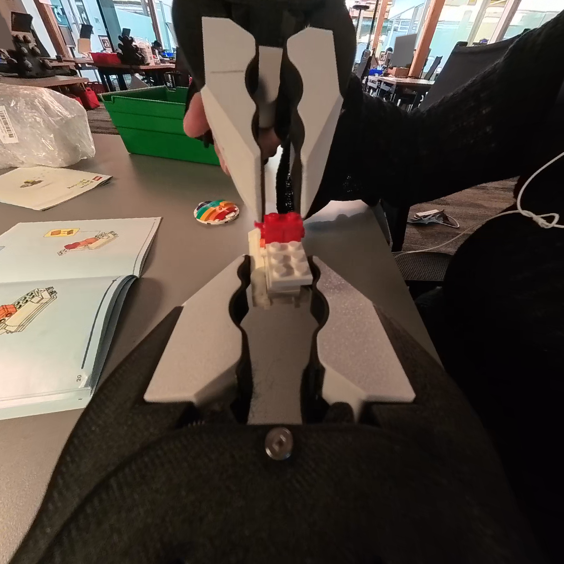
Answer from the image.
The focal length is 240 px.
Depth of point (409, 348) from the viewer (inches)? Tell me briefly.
About 3.0in.
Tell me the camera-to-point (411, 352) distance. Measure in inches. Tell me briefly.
I'd estimate 2.9in.
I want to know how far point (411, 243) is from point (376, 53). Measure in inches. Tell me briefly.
My estimate is 211.4in.
